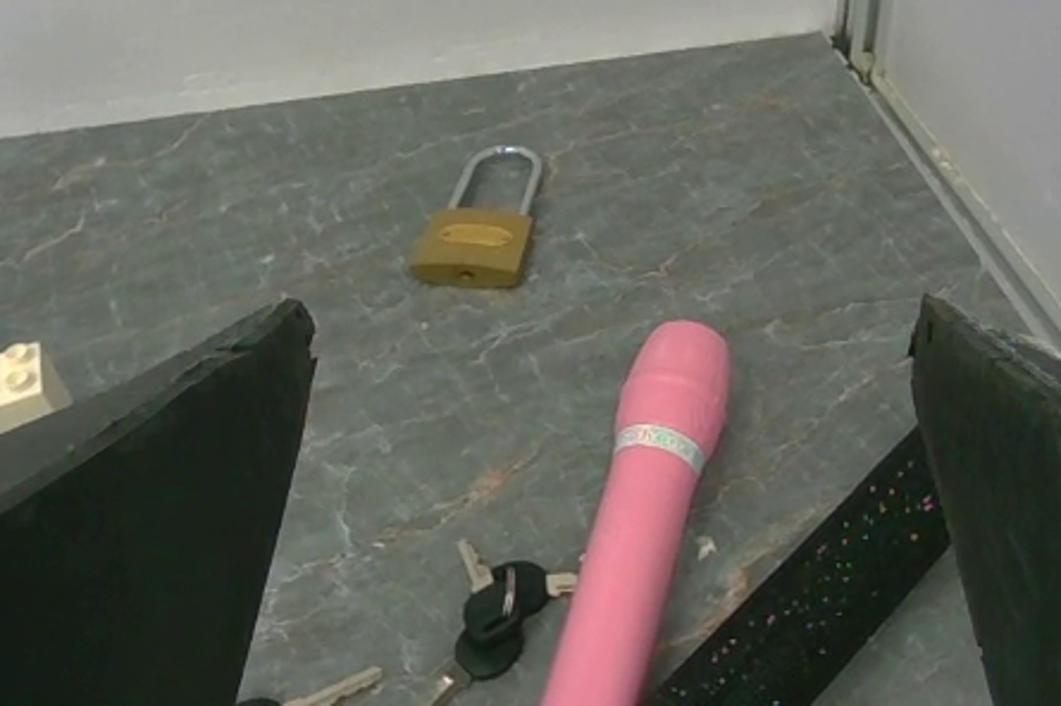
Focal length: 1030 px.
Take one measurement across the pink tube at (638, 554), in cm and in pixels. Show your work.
Real size: about 3.1 cm
Opposite edges: (591, 542), (674, 564)
Size in pixels = sqrt((674 - 591)^2 + (564 - 542)^2) = 86 px
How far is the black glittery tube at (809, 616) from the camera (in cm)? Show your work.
Real size: about 3.7 cm
Opposite edges: (768, 576), (849, 656)
Size in pixels = sqrt((849 - 768)^2 + (656 - 576)^2) = 114 px
Depth = focal length * real size / size in pixels = 1030 * 3.7 / 114 = 33.4 cm
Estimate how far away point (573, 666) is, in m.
0.35
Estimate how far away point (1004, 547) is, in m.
0.11
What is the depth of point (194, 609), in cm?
10.9
